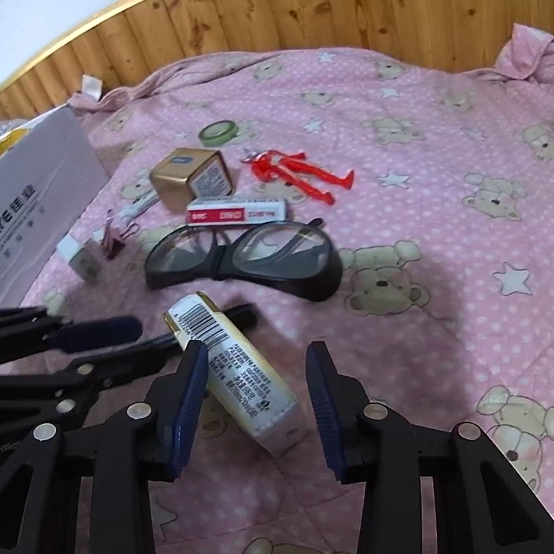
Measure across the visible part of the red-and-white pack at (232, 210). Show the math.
Actual size ≈ 7.0 cm
Edges: (186, 210), (286, 210)
Apparent size = 286 - 186 = 100 px
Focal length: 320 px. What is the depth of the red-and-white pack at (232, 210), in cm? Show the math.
Distance = focal length · actual size / apparent size = 320 · 7.0 / 100 = 22.4 cm
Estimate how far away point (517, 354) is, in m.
0.130
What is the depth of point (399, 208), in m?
0.222
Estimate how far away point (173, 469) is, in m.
0.065
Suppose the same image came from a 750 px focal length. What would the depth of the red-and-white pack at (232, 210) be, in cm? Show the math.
Distance = focal length · actual size / apparent size = 750 · 7.0 / 100 = 52.5 cm
